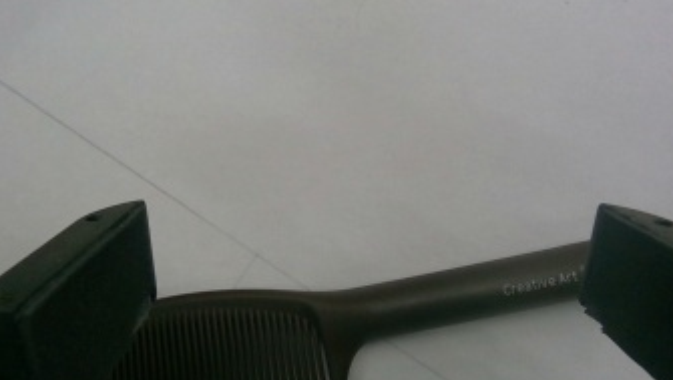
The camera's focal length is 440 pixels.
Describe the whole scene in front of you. Your two gripper jaws reach in from the left and right edges of the view. Between and partly behind them is a comb with fine teeth and a smooth handle with pale lettering on it. It rests on a plain, light surface crossed by a few thin lines, and most of that surface is empty.
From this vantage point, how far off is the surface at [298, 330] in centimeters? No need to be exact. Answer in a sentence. The surface at [298, 330] lies at roughly 15 centimeters from the camera.
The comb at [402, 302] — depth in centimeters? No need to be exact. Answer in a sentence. The camera is separated from the comb at [402, 302] by 15 centimeters.
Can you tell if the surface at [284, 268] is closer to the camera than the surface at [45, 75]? yes
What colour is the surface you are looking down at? White or light grey
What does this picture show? A dark comb with a long handle lies on a pale surface, with the two dark jaws of your gripper on either side of the view.
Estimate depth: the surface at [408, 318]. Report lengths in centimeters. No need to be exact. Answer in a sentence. The camera's distance to the surface at [408, 318] comes out to 15 centimeters.
